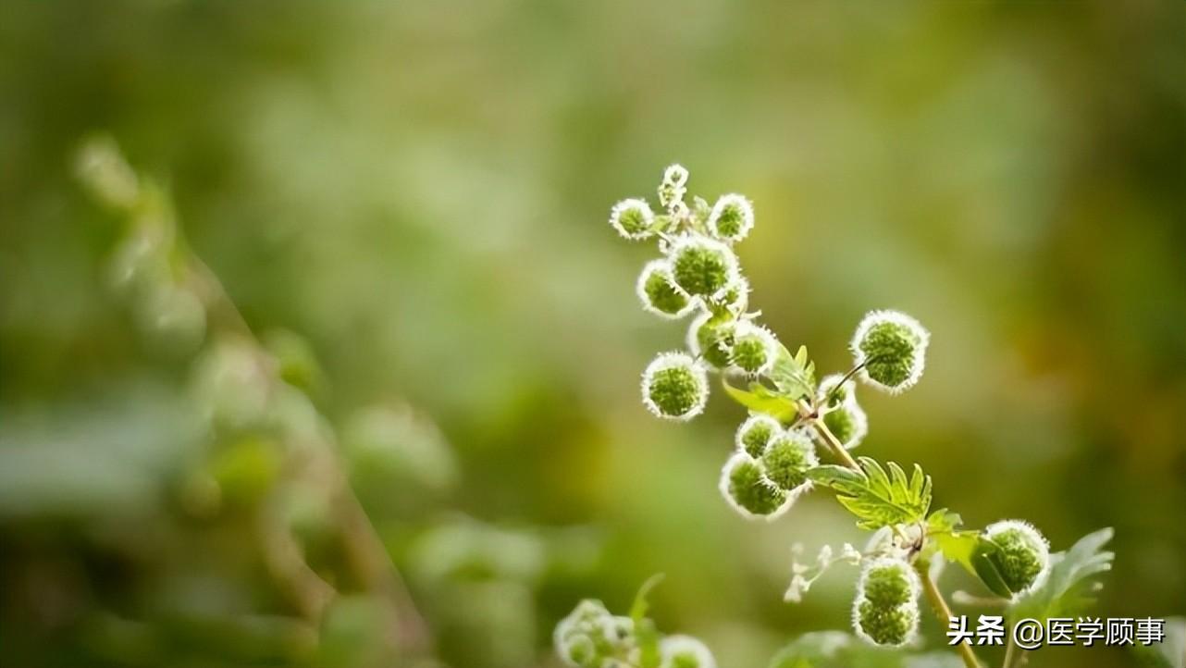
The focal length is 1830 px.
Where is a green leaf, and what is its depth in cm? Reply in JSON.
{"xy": [878, 492], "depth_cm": 27.5}
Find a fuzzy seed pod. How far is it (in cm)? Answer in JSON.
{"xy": [887, 603], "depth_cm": 27.4}
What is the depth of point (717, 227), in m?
0.29
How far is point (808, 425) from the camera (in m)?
0.28
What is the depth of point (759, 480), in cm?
28.2
